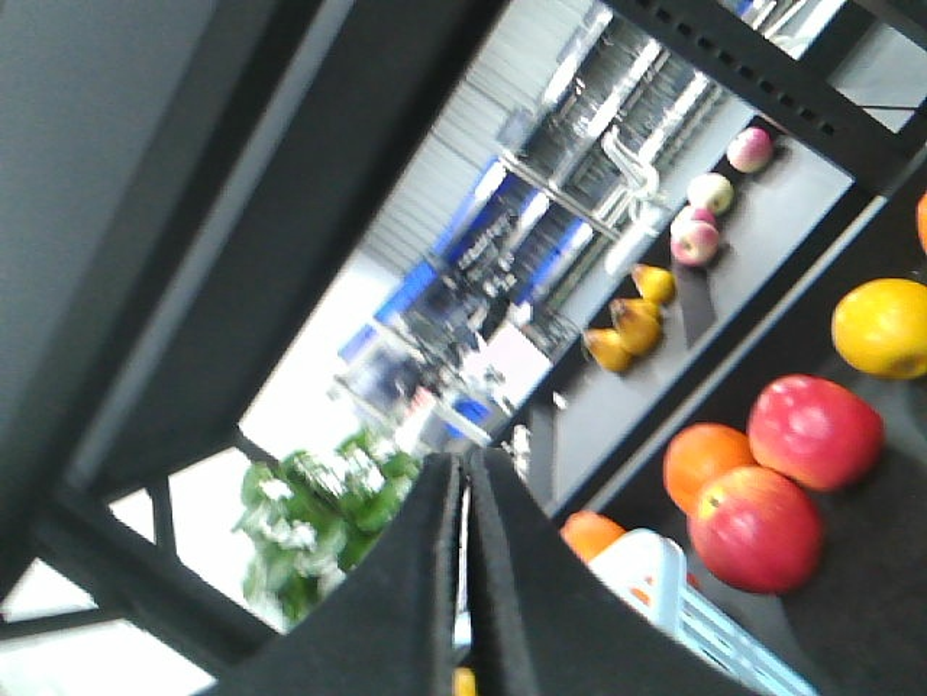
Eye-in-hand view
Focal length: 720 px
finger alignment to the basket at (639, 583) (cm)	right by 12.4, down by 26.1
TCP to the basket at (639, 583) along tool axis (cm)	29.4
